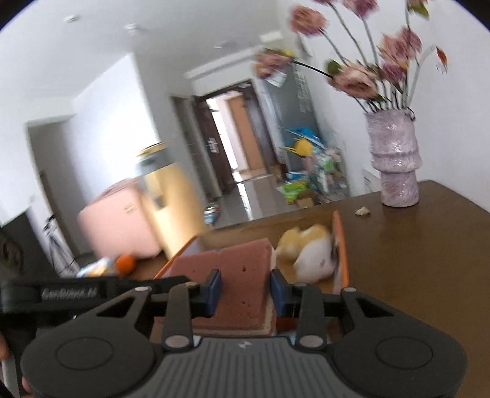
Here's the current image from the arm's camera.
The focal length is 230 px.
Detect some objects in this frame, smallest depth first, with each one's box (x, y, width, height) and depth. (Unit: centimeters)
1. pink flower: [329, 64, 49, 35], 29.1 cm
2. pink flower: [382, 62, 24, 21], 29.4 cm
3. pink flower: [255, 49, 37, 30], 34.5 cm
4. white plush toy: [293, 236, 44, 47], 34.8 cm
5. pink textured vase: [366, 110, 56, 97], 42.0 cm
6. cardboard box: [155, 206, 194, 88], 47.8 cm
7. small beige object: [355, 206, 16, 10], 51.7 cm
8. yellow bottle: [137, 142, 72, 117], 54.2 cm
9. orange fruit: [114, 254, 23, 22], 61.6 cm
10. pink case: [78, 178, 84, 80], 63.4 cm
11. cardboard box: [296, 197, 19, 11], 217.5 cm

